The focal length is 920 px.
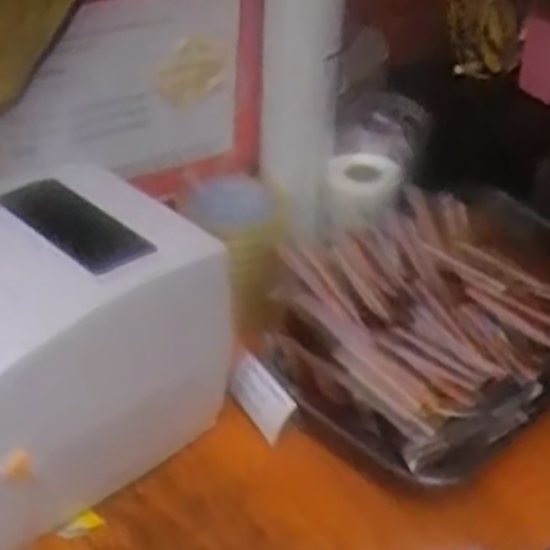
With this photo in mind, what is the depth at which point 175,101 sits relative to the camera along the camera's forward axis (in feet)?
2.568

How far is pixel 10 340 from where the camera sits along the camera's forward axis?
1.944 feet

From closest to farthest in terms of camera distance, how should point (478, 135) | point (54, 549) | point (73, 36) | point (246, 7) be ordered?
point (54, 549), point (73, 36), point (246, 7), point (478, 135)

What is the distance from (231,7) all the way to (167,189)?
0.538ft

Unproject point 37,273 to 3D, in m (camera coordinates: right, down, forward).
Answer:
(-0.154, -0.001, 0.594)

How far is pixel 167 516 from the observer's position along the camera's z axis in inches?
24.85

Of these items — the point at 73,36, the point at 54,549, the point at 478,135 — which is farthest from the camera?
the point at 478,135

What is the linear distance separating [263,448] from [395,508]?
4.23 inches

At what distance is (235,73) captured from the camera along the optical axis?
0.801 m

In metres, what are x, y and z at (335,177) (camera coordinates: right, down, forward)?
(0.054, -0.087, 0.821)

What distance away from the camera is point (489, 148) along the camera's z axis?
0.929 m

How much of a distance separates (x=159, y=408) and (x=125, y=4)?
309 millimetres

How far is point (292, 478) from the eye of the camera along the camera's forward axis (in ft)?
2.169

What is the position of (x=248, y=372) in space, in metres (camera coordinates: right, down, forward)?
(-0.021, 0.074, 0.703)

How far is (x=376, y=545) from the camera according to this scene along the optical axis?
621 millimetres

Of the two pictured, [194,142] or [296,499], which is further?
[194,142]

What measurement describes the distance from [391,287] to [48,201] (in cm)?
25.9

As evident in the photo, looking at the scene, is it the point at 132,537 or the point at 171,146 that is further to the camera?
the point at 171,146

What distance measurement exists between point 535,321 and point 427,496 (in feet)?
0.487

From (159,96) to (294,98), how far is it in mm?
114

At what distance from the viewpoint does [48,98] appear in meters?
0.697

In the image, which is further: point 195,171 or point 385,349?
point 195,171

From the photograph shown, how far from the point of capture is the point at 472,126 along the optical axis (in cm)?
91.9
